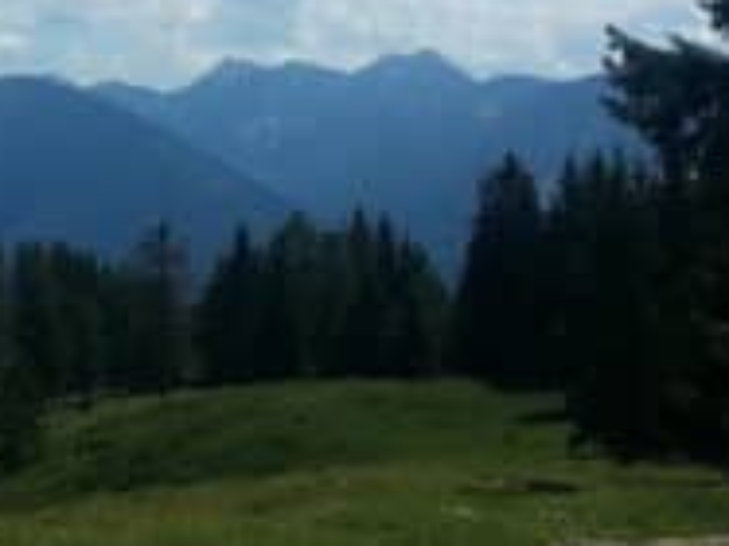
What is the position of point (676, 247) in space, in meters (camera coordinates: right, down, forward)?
(12.04, -1.07, 64.68)

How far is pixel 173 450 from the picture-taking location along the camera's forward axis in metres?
73.8

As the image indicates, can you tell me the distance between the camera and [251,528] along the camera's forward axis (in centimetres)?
2090

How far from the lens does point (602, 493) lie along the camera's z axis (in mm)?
24811

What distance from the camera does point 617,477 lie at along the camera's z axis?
96.4 feet

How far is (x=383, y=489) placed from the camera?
27.0m

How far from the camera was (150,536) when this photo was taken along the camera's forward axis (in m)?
20.5

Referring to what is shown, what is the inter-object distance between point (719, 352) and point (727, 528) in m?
11.7

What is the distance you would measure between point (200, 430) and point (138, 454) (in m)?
3.66

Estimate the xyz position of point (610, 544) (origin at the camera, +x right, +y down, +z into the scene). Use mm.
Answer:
(2567, 2909, 17667)

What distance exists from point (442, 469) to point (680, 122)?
855cm

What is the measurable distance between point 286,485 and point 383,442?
1841 inches

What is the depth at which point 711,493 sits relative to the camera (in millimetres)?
23946

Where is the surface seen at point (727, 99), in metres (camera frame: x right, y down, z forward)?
(6.20, -3.06, 28.59)

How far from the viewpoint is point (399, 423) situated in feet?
266

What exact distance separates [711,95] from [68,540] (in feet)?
47.4

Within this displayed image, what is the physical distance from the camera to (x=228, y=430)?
249 ft
